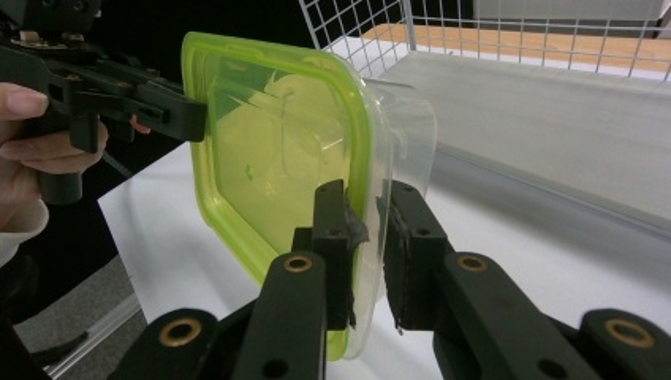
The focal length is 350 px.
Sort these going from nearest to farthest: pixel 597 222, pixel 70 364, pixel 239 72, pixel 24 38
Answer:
pixel 239 72 < pixel 24 38 < pixel 597 222 < pixel 70 364

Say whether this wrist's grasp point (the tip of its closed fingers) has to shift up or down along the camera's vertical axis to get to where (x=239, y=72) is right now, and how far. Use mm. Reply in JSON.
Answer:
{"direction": "up", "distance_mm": 63}

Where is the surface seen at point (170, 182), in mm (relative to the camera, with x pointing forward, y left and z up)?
(470, 226, 9)

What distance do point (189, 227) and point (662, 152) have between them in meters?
0.435

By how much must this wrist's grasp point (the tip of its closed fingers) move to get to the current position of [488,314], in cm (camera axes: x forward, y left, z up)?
(-6.0, -1.4, -1.2)

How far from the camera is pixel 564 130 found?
11.72 inches

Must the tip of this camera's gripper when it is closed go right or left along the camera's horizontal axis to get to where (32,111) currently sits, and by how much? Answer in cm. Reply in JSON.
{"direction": "left", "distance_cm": 16.6}

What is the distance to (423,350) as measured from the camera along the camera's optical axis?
226 millimetres

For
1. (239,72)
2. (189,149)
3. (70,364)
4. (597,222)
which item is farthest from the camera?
(70,364)

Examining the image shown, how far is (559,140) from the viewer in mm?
292

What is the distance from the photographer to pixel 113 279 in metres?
1.243

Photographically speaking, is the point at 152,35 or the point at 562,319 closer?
the point at 562,319

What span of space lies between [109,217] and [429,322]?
1.622 feet

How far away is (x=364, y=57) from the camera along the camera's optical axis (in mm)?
545

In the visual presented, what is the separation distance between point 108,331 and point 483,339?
4.679 feet

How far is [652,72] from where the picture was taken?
0.318 metres

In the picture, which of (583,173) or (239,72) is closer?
(239,72)

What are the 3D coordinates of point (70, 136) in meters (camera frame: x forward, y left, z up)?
(0.204, 0.158, 0.032)

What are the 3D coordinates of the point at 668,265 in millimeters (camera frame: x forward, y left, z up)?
(215, -209, -47)

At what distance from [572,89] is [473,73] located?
0.104m

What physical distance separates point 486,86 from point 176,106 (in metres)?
0.322

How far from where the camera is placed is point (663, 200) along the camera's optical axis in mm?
229

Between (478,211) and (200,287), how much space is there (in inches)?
10.23

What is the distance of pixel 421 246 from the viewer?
70 millimetres

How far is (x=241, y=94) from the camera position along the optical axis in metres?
0.170

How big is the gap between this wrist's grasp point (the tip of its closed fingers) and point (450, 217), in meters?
0.201

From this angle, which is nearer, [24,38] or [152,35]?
[24,38]
